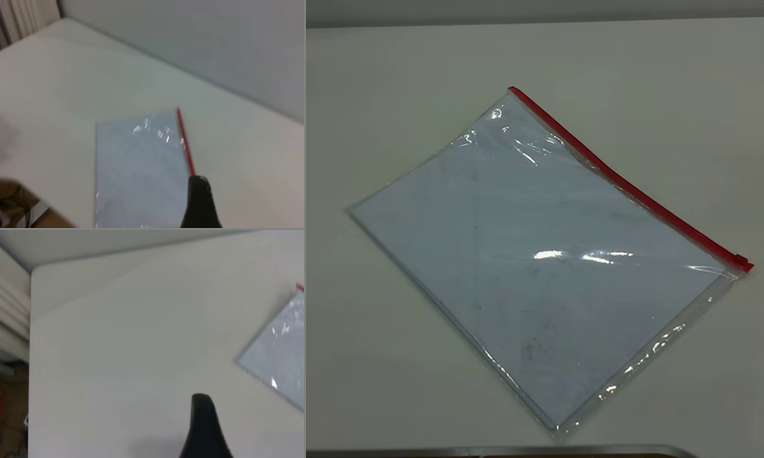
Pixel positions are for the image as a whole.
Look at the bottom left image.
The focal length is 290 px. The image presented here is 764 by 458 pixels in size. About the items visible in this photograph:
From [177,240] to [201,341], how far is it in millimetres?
284

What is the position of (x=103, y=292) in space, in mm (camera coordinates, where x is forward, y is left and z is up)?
(736, 131, 139)

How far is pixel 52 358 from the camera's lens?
0.693 meters

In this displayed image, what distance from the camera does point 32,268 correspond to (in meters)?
0.807

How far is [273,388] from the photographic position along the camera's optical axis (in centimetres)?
62.5

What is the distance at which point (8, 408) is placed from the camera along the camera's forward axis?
1.754 m

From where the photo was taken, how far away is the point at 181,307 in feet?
2.312

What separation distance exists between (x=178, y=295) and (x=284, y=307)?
0.244 meters

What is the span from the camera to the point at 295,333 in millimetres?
655

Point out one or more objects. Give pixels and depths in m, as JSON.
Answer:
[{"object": "bag", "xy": [285, 353], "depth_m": 0.642}]

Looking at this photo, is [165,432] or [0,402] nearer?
[165,432]

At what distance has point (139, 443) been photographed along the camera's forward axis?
2.023ft

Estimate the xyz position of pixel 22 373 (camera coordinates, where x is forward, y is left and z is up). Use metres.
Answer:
(1.817, 0.823, -0.160)

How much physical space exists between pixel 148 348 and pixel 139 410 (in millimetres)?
145

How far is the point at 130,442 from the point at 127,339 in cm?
23.3

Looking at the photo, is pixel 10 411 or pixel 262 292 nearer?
pixel 262 292

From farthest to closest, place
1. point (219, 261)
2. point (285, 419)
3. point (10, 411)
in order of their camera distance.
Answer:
point (10, 411)
point (219, 261)
point (285, 419)

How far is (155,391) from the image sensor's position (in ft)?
2.124
